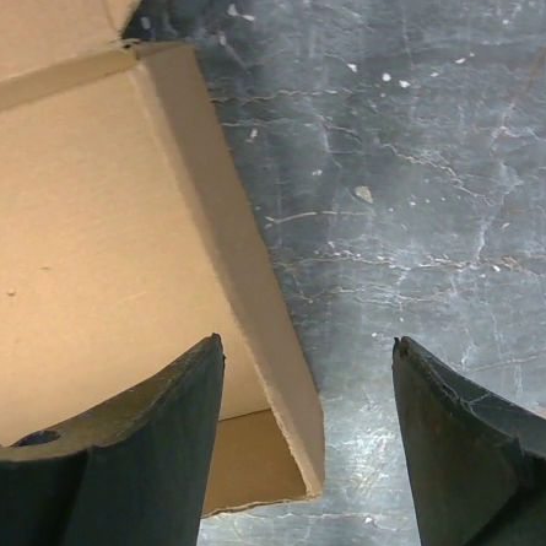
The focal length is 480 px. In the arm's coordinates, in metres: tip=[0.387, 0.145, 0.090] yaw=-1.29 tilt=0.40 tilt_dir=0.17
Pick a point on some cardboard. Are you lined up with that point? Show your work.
Cardboard: pixel (90, 241)
Going straight down, the gripper lands at: (299, 251)
Error right in the picture ≈ -0.093 m
Error up in the picture ≈ 0.006 m
Picture right, in the arm's axes = (cos(yaw), sin(yaw)) = (cos(-1.29), sin(-1.29)) = (0.277, -0.961)
Picture up, in the arm's axes = (-sin(yaw), cos(yaw)) = (0.961, 0.277)
Move = error right × picture right + error up × picture up = -0.093 × (0.277, -0.961) + 0.006 × (0.961, 0.277) = (-0.020, 0.091) m
Target = tip + move = (0.387, 0.145) + (-0.020, 0.091) = (0.367, 0.236) m
Length of the move = √((-0.020)² + 0.091²) = 0.093 m
Lined up (within 0.02 m)? 0.093 ≥ 0.02, so no
